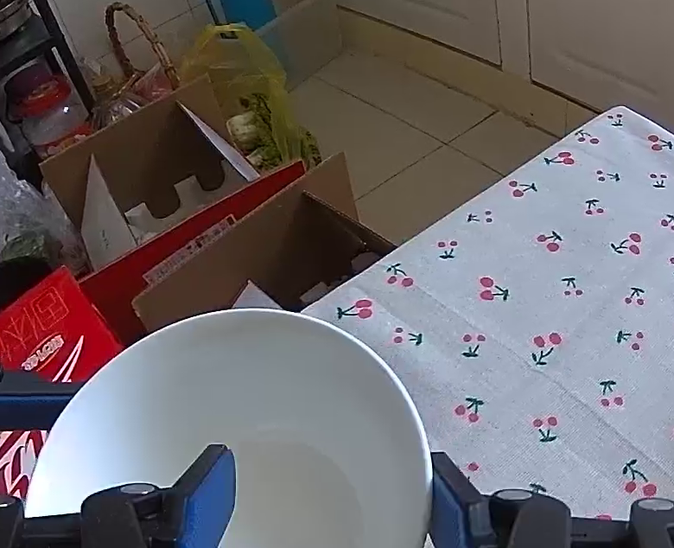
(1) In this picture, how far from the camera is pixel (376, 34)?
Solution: 61.9 inches
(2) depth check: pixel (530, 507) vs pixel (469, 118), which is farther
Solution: Pixel (469, 118)
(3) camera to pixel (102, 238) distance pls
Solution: 34.5 inches
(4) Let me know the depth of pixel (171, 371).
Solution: 7.0 inches
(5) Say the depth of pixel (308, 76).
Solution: 63.7 inches
